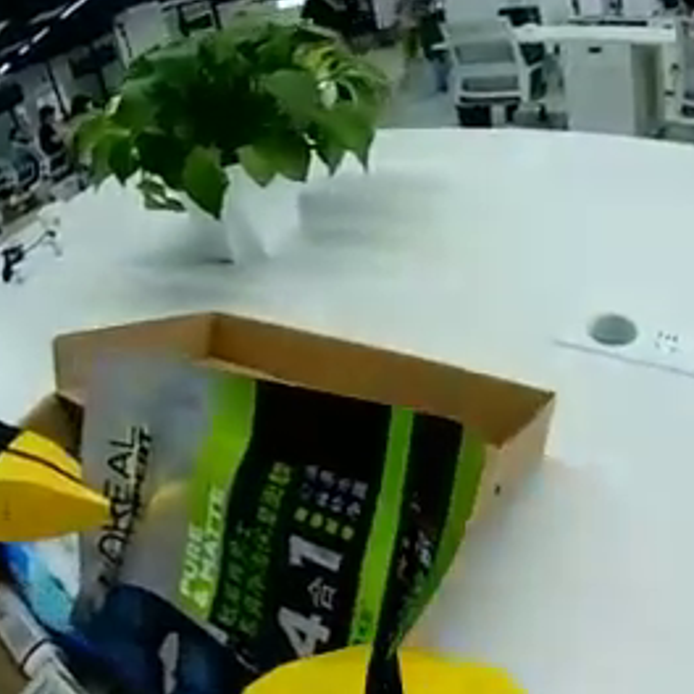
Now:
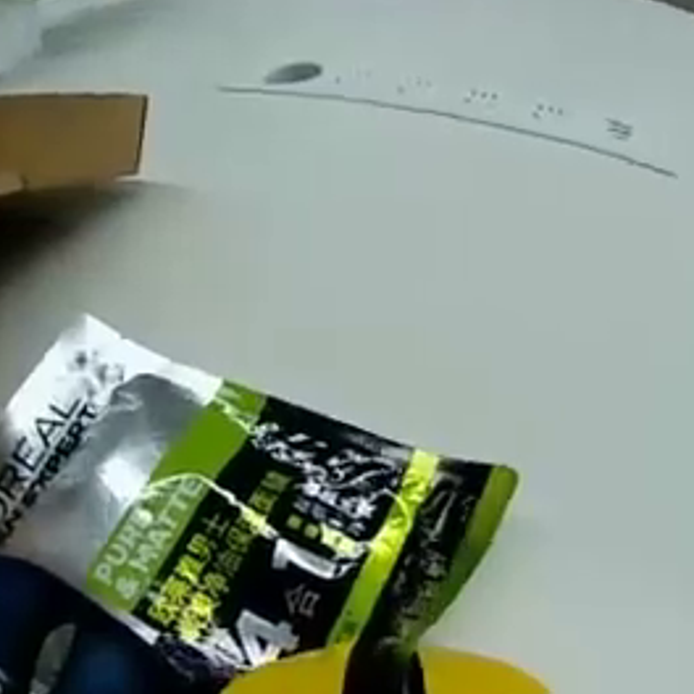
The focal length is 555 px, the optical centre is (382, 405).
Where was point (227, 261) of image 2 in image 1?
[643, 551]
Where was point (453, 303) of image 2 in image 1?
out of view
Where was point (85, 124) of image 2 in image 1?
[533, 434]
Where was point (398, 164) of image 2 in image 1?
out of view
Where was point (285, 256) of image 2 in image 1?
[683, 548]
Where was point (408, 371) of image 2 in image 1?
out of view
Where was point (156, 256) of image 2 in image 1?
[584, 541]
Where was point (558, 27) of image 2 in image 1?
out of view
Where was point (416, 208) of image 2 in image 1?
out of view
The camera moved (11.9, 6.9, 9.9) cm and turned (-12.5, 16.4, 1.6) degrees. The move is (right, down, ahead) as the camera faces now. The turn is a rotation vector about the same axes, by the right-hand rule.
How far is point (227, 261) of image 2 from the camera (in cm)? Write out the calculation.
Match in image 1: (643, 551)
Lens distortion: too large to triangulate
Estimated depth ~ 20.7 cm
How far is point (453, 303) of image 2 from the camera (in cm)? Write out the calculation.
Match in image 1: out of view, so can't triangulate
Estimated depth ~ 19.1 cm
